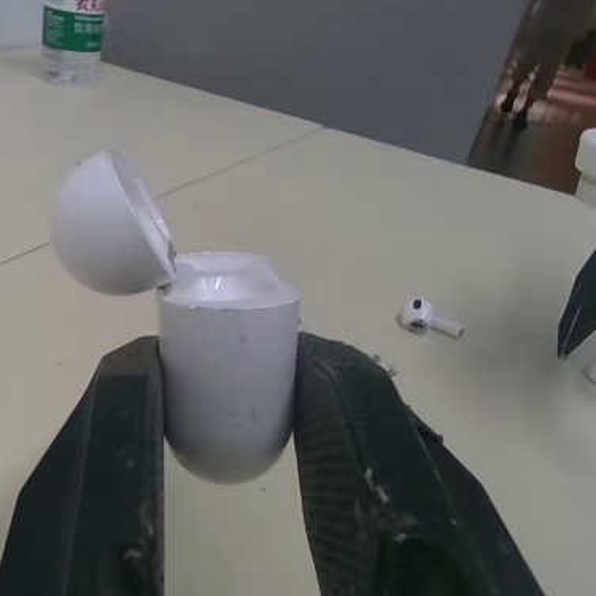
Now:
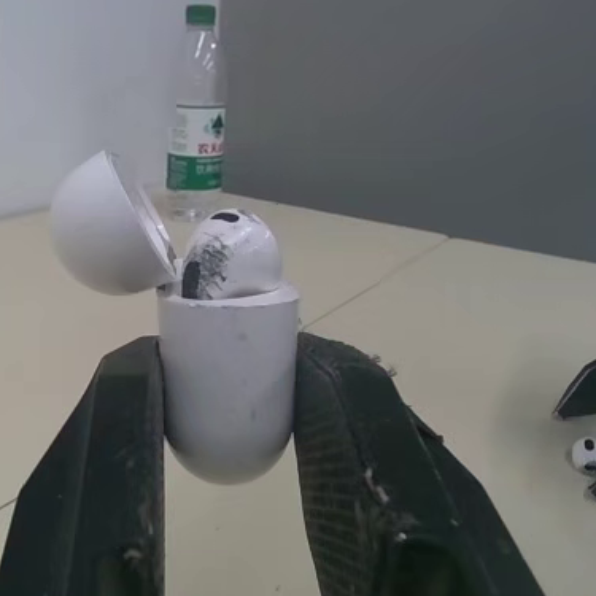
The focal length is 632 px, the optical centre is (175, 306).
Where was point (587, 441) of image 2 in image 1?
[414, 303]
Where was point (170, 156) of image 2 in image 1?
[47, 9]
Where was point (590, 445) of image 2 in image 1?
[416, 307]
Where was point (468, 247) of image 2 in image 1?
[339, 137]
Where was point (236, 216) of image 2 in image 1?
moved
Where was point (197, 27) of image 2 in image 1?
out of view
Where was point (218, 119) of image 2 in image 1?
out of view
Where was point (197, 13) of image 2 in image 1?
out of view
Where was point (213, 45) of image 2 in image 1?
out of view
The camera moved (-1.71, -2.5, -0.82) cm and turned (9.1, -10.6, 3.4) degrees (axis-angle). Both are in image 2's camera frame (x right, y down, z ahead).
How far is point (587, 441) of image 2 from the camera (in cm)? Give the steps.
In image 1: (414, 303)
Lens distortion: small
Corrected for the turn = (414, 303) rotated by (-9.1, 10.6, -3.4) degrees = (566, 389)
Disparity in y = 389 - 441 = -52 px
Pixels from centre = 389 - 306 = 83 px
Depth = (focal length × move down - pixels from centre × move ahead) / disparity = (632 × (-2.5) - 83 × (-0.82)) / (-52) = (-1580 - (-68.06)) / (-52) = -1511.94 / (-52) = 29.1 cm
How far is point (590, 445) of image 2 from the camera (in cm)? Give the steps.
In image 1: (416, 307)
Lens distortion: small
Corrected for the turn = (416, 307) rotated by (-9.1, 10.6, -3.4) degrees = (569, 394)
Disparity in y = 394 - 445 = -51 px
Pixels from centre = 394 - 306 = 88 px
Depth = (focal length × move down - pixels from centre × move ahead) / disparity = (632 × (-2.5) - 88 × (-0.82)) / (-51) = (-1580 - (-72.16)) / (-51) = -1507.84 / (-51) = 29.6 cm
